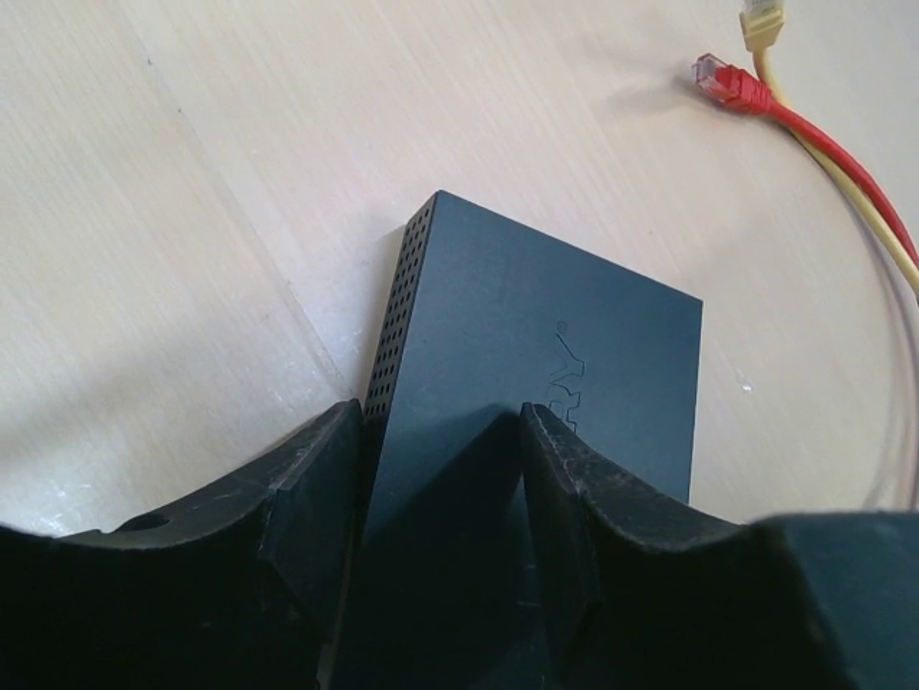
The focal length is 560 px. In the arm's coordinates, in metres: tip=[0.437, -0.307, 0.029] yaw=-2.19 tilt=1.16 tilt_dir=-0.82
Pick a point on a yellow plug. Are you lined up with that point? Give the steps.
Yellow plug: pixel (761, 39)
Spot straight below the gripper: (441, 414)
Error right in the image ~ 0.141 m
Error up in the image ~ 0.164 m
Image right, in the arm's axes = (cos(yaw), sin(yaw)) = (cos(-2.19), sin(-2.19)) = (-0.580, -0.814)
Image up, in the arm's axes = (-sin(yaw), cos(yaw)) = (0.814, -0.580)
Move = error right * image right + error up * image up = 0.141 * (-0.580, -0.814) + 0.164 * (0.814, -0.580) = (0.052, -0.210) m
Goal = tip + move = (0.437, -0.307) + (0.052, -0.210) = (0.489, -0.517) m
Distance to move = sqrt(0.052**2 + (-0.210)**2) = 0.216 m
Lined up (within 0.02 m)? 0.216 >= 0.02, so no
